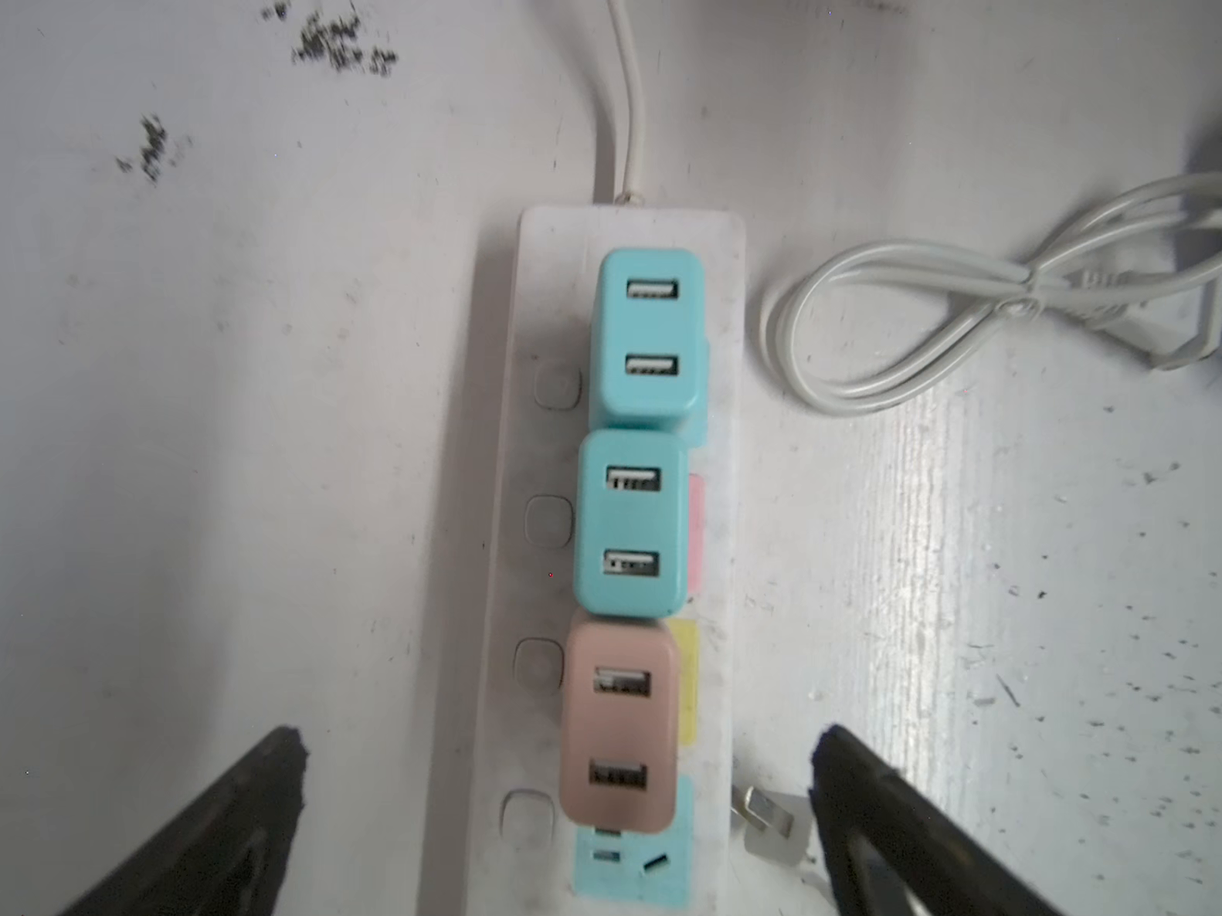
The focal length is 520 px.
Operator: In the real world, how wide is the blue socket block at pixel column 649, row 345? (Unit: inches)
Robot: 1.1 in
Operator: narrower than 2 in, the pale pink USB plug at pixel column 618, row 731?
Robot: yes
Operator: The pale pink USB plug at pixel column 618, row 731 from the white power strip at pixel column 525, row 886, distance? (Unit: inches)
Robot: 3.0 in
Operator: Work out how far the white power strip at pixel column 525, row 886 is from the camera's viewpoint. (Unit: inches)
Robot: 6.1 in
